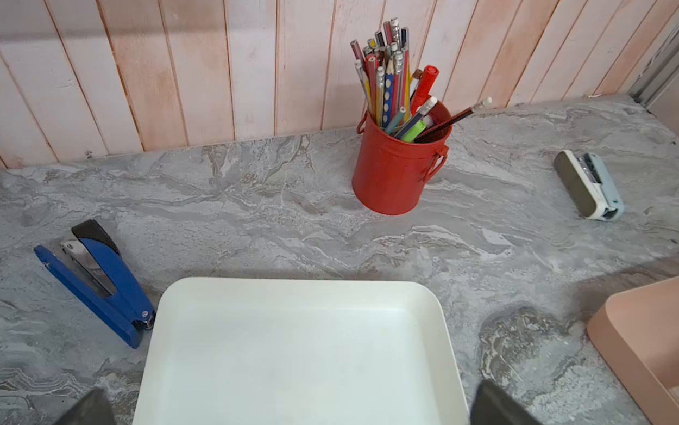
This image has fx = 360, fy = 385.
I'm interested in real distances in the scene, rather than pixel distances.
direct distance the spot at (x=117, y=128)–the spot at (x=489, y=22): 55 cm
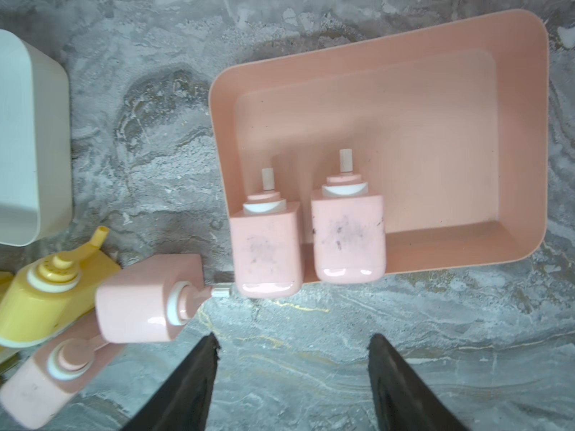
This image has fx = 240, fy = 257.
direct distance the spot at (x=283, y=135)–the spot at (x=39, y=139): 23 cm
